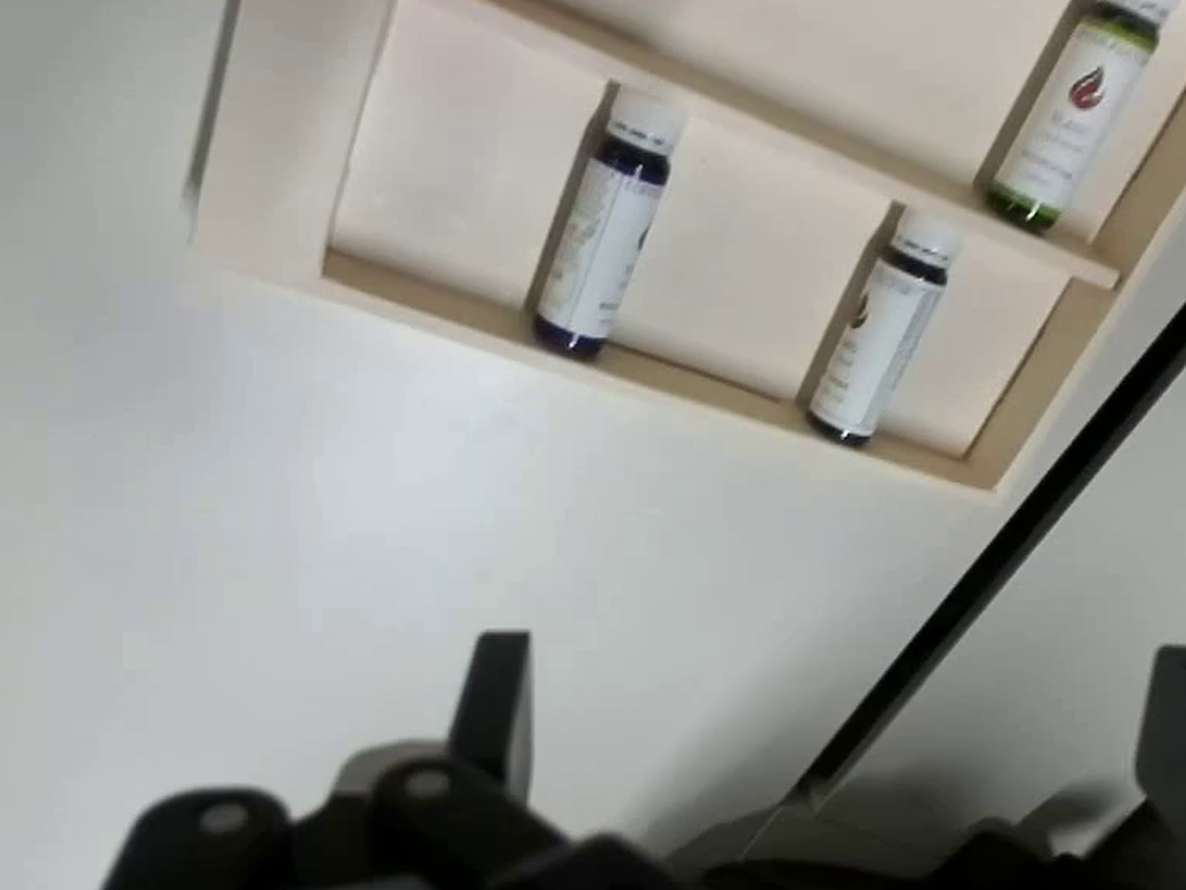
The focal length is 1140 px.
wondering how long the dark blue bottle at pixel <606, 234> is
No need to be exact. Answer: 8 centimeters.
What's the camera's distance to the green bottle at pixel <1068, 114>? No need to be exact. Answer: 35 centimeters.
